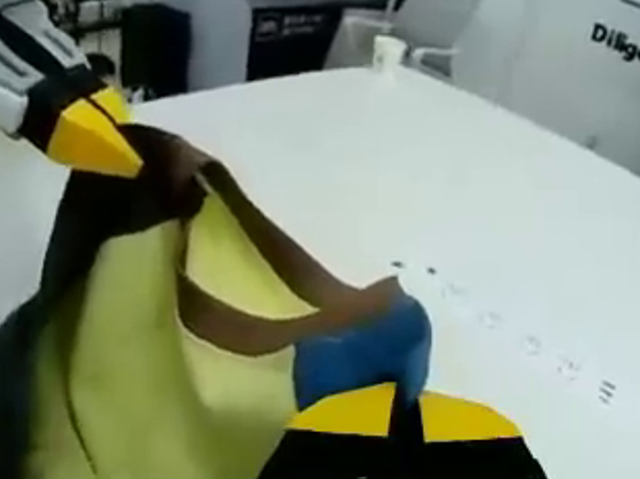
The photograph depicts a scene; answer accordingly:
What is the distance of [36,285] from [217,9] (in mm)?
2135

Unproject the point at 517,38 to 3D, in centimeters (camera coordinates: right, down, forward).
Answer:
(105.6, -109.2, 202.1)

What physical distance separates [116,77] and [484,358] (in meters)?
3.08

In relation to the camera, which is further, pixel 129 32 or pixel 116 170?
pixel 129 32

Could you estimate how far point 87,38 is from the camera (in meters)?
3.32

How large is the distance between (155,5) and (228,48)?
66.5cm

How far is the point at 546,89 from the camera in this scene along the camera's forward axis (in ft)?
7.08

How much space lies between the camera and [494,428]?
0.08m

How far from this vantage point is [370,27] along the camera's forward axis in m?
2.08

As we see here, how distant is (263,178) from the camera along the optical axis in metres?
0.50

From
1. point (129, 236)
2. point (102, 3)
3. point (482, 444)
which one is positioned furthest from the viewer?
point (102, 3)

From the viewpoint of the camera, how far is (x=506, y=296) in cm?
39.0

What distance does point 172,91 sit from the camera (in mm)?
2486

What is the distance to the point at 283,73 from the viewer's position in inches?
88.24

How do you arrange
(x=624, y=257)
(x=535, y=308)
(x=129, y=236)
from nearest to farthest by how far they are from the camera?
1. (x=129, y=236)
2. (x=535, y=308)
3. (x=624, y=257)

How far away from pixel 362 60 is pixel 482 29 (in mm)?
699

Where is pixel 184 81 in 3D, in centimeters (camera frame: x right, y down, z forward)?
(-85.3, -93.0, 246.1)

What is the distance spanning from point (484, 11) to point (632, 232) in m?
2.00

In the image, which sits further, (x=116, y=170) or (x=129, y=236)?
(x=129, y=236)

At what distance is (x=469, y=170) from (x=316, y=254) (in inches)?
11.97

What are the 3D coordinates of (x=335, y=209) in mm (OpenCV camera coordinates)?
(17, -32, 474)

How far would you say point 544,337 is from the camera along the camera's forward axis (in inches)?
13.81

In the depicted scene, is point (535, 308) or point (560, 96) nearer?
point (535, 308)
